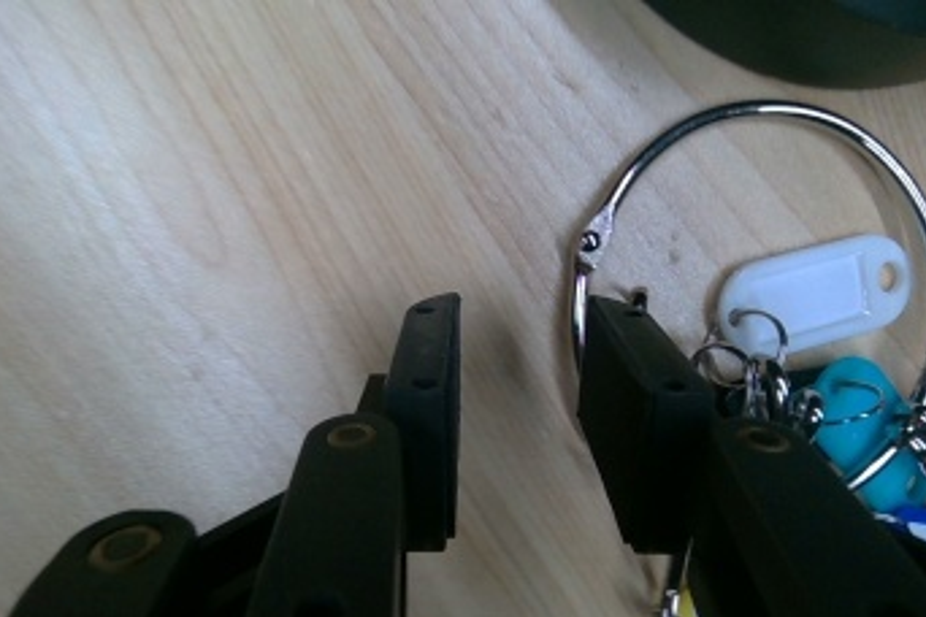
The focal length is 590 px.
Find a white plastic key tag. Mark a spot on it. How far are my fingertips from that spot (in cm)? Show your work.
Where the fingertips would meet: at (519, 358), depth ~ 11.2 cm
White plastic key tag: at (829, 288), depth ~ 12.8 cm
Forward = object depth - fingertip depth = 12.8 - 11.2 = 1.6 cm
Right of the fingertips ~ 7.0 cm
Down from the fingertips ~ -1.5 cm
Straight-line distance = sqrt(forward**2 + right**2 + down**2) = sqrt(1.6**2 + 7.0**2 + (-1.5)**2) = 7.3 cm
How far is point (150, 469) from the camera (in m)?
0.115
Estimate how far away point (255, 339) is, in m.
0.116
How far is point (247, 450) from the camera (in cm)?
11.8
